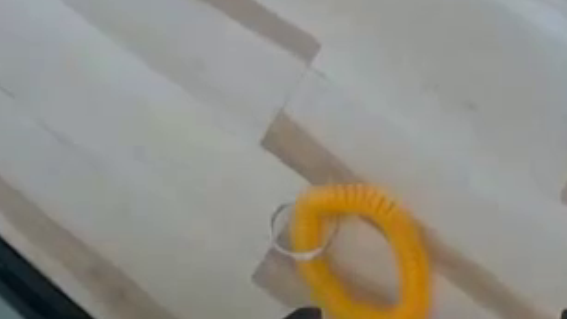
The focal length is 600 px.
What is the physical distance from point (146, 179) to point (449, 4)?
134mm

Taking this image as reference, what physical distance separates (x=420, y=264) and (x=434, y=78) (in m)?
0.065

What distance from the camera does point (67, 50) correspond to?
0.272 m

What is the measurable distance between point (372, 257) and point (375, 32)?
0.080 meters

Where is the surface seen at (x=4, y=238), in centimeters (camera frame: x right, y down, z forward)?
(-11.8, 3.5, 27.9)

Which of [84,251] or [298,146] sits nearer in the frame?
[298,146]

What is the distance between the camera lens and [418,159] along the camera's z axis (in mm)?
206

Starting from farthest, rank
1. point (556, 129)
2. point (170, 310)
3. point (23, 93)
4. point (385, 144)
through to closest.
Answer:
1. point (23, 93)
2. point (170, 310)
3. point (385, 144)
4. point (556, 129)

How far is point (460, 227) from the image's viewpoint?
0.197 meters

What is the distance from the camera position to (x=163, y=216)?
9.69 inches

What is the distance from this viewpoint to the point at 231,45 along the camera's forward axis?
0.241 m

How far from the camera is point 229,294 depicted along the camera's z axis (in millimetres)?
231

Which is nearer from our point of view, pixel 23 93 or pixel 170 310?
pixel 170 310

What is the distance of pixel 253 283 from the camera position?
227 millimetres

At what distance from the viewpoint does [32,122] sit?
0.277 m

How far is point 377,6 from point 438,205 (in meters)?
0.074

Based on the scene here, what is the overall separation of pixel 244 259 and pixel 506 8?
13.0 centimetres

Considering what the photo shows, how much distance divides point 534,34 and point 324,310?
121 millimetres

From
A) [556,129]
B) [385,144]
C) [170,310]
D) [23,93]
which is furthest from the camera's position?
[23,93]

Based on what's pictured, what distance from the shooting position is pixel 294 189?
8.82 inches

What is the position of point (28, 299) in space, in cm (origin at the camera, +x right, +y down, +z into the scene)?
(-10.7, 6.1, 27.1)

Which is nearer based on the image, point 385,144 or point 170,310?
point 385,144

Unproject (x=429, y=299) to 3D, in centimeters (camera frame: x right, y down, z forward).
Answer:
(5.0, 4.8, 19.8)
